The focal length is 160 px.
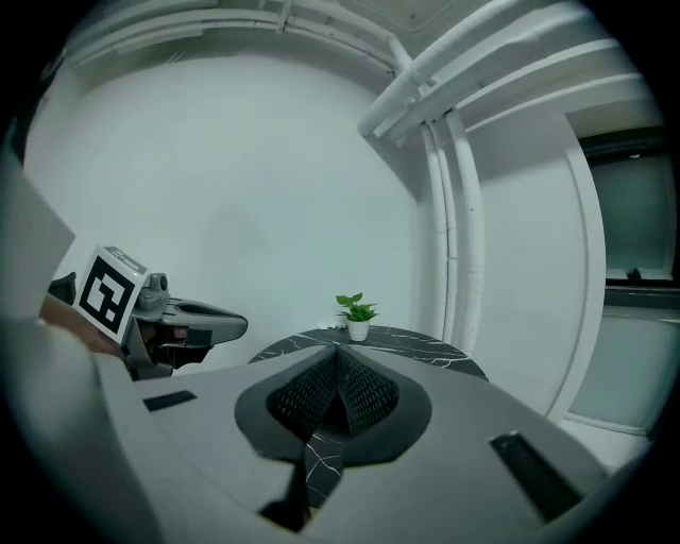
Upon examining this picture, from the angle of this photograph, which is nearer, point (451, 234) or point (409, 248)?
point (451, 234)

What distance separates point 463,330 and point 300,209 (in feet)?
3.340

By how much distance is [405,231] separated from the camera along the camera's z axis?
41.81 inches

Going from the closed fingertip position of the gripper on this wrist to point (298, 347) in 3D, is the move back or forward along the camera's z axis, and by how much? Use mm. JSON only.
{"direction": "forward", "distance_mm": 501}

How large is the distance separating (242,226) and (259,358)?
555 millimetres

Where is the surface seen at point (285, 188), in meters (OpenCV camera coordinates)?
(-0.270, -0.398, 0.717)

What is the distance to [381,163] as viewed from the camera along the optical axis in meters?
0.968

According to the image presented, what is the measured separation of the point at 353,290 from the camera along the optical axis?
2.957ft

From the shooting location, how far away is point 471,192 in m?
0.604

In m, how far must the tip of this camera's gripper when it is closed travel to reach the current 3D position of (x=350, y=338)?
0.661

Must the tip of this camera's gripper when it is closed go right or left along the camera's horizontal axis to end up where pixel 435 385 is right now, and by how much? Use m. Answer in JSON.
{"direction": "right", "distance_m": 0.049}

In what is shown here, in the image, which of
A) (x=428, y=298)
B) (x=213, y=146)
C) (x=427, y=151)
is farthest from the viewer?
(x=428, y=298)

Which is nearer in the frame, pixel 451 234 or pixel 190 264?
pixel 190 264

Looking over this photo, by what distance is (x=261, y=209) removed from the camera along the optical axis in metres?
0.676

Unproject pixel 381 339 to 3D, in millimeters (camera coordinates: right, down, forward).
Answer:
(187, 316, 680)

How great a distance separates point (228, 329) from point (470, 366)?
658 millimetres

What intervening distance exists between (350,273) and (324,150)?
72.6cm

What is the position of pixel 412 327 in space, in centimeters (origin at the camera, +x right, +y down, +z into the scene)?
(55.6, 44.8, 113.6)

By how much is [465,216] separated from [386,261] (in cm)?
52.1

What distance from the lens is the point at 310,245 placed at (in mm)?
788

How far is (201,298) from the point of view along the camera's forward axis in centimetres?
57.4

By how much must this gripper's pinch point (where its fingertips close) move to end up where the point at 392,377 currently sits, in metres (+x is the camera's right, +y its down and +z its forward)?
(0.032, -0.001, -0.040)

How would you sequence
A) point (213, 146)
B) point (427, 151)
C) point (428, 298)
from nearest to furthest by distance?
point (213, 146) → point (427, 151) → point (428, 298)

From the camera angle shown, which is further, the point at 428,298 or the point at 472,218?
the point at 428,298

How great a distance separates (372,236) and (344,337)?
1.938ft

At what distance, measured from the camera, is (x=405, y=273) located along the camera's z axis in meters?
1.070

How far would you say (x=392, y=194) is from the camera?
100.7 cm
